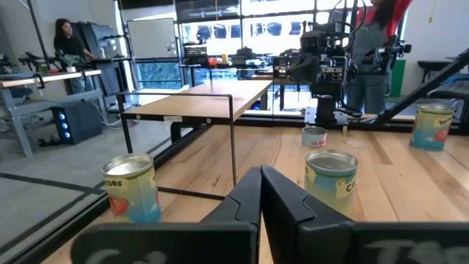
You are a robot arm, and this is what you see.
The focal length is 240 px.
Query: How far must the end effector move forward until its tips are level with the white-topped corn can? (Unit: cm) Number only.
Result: 16.4
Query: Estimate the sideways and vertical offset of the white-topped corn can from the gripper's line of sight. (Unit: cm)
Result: 10.6 right / 9.9 down
